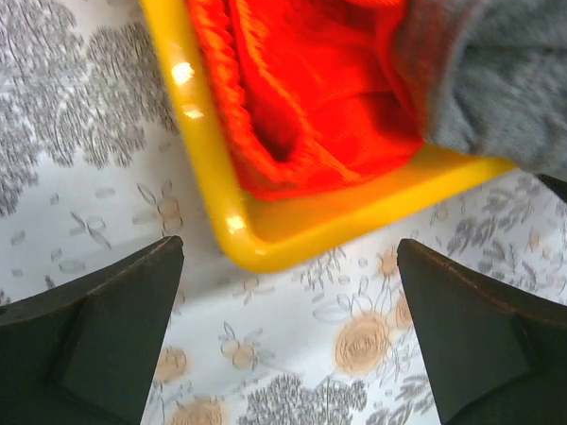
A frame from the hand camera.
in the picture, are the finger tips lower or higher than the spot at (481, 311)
higher
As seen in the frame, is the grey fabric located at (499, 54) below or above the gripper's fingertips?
above
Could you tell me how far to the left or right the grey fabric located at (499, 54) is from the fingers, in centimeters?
6.9 to the right
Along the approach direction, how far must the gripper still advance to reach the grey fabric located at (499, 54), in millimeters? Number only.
34
